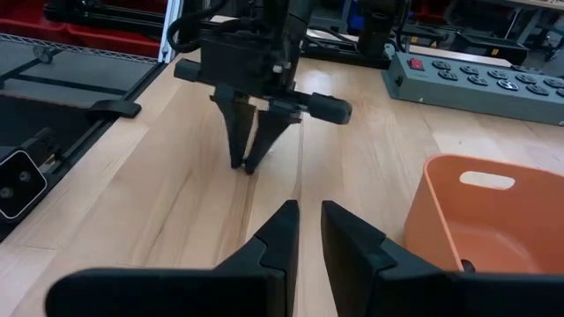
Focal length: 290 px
[INFO] hand lateral shift for the orange bin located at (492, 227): right by 7 inches
[INFO] fingers-to-orange bin vertical offset, gripper frame: down by 4 inches
